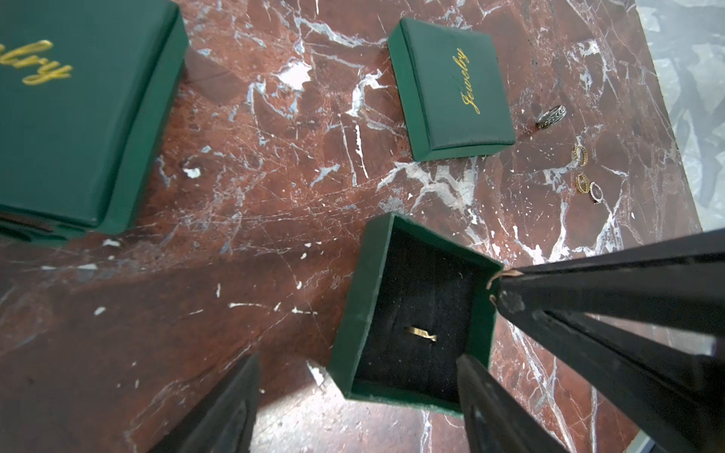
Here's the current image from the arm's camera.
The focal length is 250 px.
Of the two, pixel (183, 178) and the lid seen at (452, 85), the one nearest the camera is pixel (183, 178).
Pixel (567, 388) is farther from the camera than pixel (462, 72) by 0.034 m.
Seen from the camera, pixel (248, 387) lies at a depth of 0.085 m.
Pixel (183, 178) and the lid seen at (452, 85) are 0.168 m apart.
